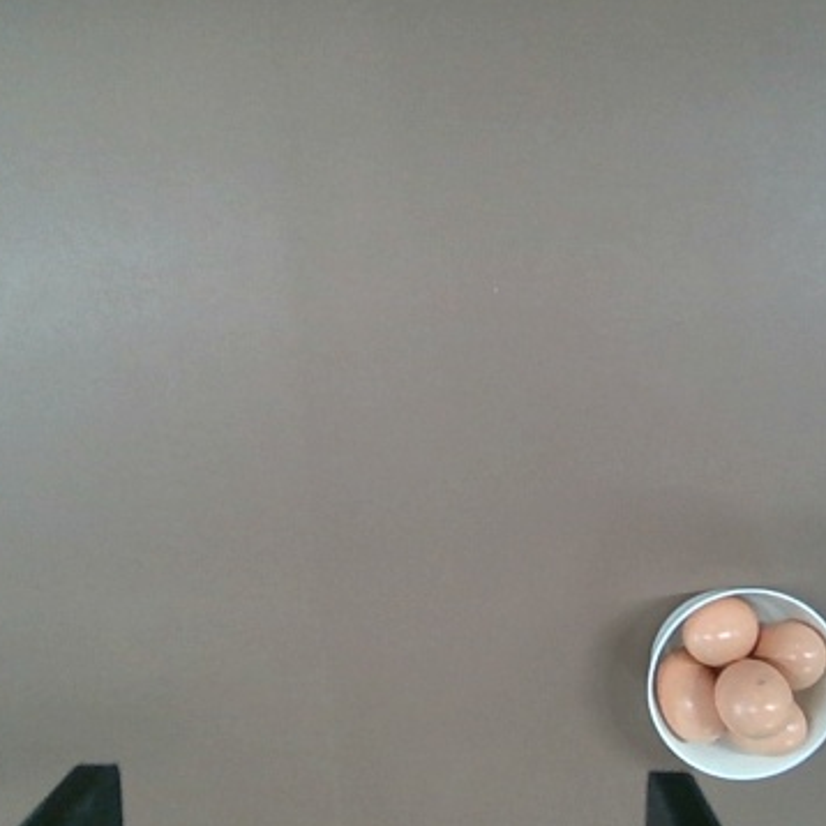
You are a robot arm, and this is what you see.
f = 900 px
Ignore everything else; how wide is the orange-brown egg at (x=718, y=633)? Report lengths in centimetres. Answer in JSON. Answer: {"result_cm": 4.4}
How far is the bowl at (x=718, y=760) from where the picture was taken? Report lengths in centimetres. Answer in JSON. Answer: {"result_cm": 53.4}
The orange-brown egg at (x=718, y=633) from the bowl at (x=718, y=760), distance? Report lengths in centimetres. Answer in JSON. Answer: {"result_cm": 8.0}
